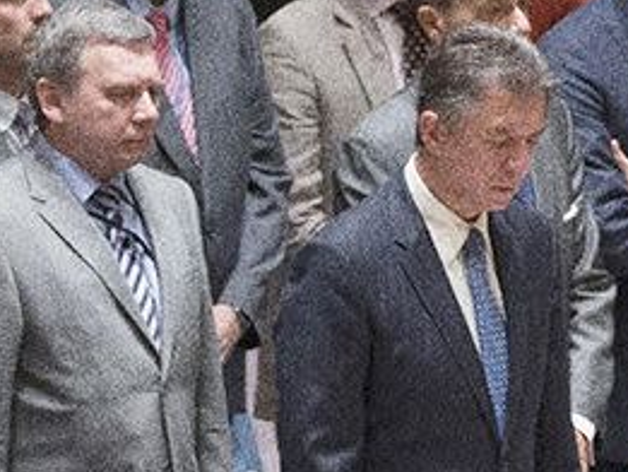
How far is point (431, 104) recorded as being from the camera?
390 inches

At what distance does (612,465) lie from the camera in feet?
41.0

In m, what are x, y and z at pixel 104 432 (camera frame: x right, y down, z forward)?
(-0.32, 0.30, 10.32)

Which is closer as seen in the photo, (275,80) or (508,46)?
(508,46)

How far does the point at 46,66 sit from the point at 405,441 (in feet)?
3.12

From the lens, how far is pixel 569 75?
12.1 metres

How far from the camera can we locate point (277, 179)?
488 inches

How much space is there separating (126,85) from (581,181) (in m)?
1.57

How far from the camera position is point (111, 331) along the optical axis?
1034cm

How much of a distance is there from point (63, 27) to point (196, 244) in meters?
0.44

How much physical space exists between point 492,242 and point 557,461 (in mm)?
360

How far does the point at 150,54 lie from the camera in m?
10.6

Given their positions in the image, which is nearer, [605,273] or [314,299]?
[314,299]

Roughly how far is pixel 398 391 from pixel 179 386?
729mm

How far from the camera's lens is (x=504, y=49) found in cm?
991

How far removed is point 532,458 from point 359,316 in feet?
1.56

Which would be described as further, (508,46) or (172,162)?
(172,162)

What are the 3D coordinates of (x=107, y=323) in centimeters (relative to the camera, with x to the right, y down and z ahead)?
(-31, 13, 1033)

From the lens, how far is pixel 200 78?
12.2 meters

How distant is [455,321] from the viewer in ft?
32.6

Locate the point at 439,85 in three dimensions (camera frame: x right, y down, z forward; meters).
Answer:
(0.18, -0.22, 9.92)
